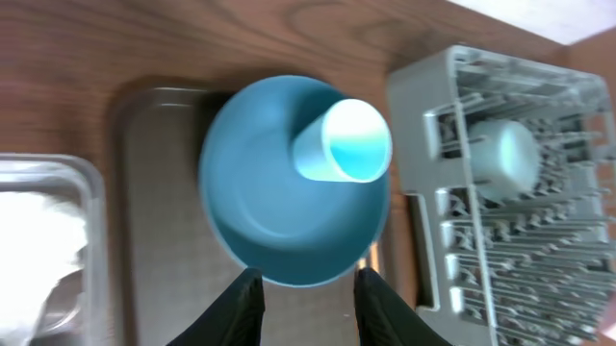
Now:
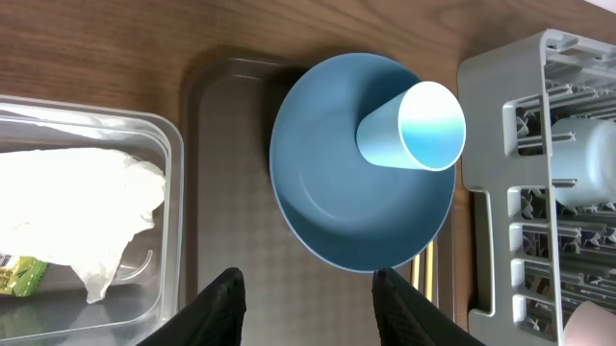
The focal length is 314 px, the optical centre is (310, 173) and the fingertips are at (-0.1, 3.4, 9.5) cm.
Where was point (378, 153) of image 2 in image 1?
[313, 168]
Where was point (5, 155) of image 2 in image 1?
out of view
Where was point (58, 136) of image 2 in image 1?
out of view
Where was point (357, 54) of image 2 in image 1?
[282, 76]
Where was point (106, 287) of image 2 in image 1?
[29, 340]
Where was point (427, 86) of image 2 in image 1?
[349, 103]
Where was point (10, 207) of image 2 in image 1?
out of view
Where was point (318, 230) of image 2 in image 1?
[261, 248]
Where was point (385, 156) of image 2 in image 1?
[319, 171]
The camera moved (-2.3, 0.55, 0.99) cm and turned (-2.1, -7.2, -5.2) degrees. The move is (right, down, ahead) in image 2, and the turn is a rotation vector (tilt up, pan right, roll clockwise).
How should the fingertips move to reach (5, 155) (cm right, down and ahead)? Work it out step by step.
Match in image 1: out of view, so can't triangulate
Depth ≈ 21.0 cm
Right of the camera ≈ -20.7 cm
Down from the camera ≈ -1.3 cm
From the fingertips = (right, down, depth) - fingertips = (-20.7, -1.3, 21.0) - (-0.1, 3.4, 9.5) = (-20.6, -4.7, 11.5) cm
Would closing now pinch that exact spot? no
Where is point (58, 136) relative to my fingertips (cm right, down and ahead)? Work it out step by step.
Match in image 1: out of view, so can't triangulate
Depth ≈ 22.8 cm
Right of the camera ≈ -18.6 cm
Down from the camera ≈ -2.7 cm
From the fingertips = (right, down, depth) - fingertips = (-18.6, -2.7, 22.8) - (-0.1, 3.4, 9.5) = (-18.5, -6.1, 13.3) cm
Would closing now pinch that exact spot? no
